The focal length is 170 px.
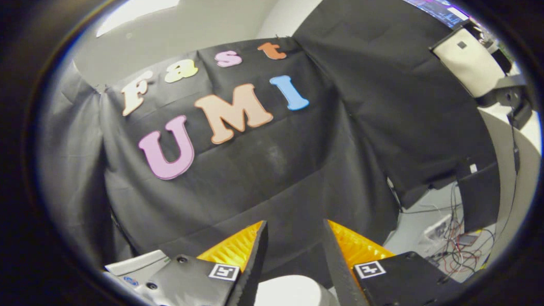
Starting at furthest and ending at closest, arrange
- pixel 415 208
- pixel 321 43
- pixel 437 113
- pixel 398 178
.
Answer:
pixel 321 43 > pixel 398 178 > pixel 415 208 > pixel 437 113

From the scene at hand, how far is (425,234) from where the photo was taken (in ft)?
1.461

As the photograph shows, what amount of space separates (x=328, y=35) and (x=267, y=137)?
988mm

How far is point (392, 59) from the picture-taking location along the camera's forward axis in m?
0.624

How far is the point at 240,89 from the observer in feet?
2.733

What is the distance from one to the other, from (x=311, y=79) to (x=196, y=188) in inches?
38.43

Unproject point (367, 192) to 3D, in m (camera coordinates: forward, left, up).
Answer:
(0.757, -0.490, -0.240)

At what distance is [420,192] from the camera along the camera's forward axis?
0.727 m

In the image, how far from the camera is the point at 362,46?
2.411 ft

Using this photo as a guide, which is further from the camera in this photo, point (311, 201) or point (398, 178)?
point (398, 178)

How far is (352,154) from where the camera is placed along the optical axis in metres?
0.835

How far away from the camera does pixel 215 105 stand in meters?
0.775

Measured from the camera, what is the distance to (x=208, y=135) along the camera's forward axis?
0.734 meters

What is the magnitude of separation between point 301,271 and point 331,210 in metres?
0.367

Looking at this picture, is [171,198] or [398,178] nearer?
[171,198]

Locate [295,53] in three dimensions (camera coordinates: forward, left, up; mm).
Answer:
(1076, -141, 871)

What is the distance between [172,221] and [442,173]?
145.1 centimetres

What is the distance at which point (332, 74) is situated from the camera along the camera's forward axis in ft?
3.336

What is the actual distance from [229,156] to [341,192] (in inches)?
22.10

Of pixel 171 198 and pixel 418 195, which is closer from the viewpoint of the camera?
pixel 171 198

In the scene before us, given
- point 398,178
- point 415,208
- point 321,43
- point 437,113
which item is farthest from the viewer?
point 321,43

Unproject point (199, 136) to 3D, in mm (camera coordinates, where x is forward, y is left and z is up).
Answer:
(727, 336, 87)

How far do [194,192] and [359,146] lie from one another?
87.9cm
